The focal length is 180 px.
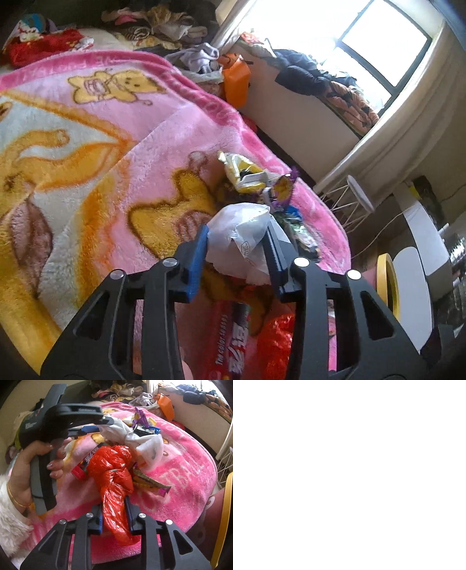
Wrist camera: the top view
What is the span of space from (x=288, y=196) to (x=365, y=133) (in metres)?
1.37

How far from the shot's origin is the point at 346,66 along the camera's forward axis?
4.599 ft

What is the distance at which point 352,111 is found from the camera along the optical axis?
3.516 ft

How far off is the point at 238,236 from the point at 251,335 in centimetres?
10.9

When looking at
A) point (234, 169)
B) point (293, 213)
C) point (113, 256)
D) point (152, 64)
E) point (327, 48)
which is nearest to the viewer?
point (113, 256)

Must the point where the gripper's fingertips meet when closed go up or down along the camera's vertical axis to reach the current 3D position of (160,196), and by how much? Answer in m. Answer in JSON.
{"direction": "up", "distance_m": 0.024}

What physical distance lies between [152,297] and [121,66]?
513mm

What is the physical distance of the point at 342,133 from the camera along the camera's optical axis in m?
1.19

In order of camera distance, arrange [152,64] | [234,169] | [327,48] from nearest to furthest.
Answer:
[234,169] → [152,64] → [327,48]

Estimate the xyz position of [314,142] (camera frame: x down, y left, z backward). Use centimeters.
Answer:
(-35.9, -68.2, -135.2)

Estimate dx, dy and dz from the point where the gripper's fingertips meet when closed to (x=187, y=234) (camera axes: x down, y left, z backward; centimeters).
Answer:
(1.1, 4.3, -2.8)

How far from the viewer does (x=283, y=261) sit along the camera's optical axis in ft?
0.26

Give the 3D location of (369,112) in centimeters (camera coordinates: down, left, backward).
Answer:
(-57.1, -106.2, -100.9)

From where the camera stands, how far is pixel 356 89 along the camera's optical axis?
104.3cm

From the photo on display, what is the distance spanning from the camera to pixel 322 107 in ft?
3.93

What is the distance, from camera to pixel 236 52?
4.517 feet

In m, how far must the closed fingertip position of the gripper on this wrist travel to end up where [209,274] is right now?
0.05

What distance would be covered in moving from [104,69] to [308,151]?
148.6 cm

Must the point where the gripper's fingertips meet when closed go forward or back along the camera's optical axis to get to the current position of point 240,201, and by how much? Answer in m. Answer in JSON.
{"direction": "forward", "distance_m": 0.099}

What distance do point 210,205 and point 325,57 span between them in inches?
89.99

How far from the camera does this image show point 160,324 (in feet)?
0.14

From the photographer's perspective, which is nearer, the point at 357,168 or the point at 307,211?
the point at 307,211

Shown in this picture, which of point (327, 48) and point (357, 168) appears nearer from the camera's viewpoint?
point (357, 168)

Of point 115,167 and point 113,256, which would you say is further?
point 115,167

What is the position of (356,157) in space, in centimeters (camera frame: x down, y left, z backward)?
(-19.4, -84.6, -100.4)

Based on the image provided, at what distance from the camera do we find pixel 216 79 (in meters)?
1.11

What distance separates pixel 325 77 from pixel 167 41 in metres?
1.30
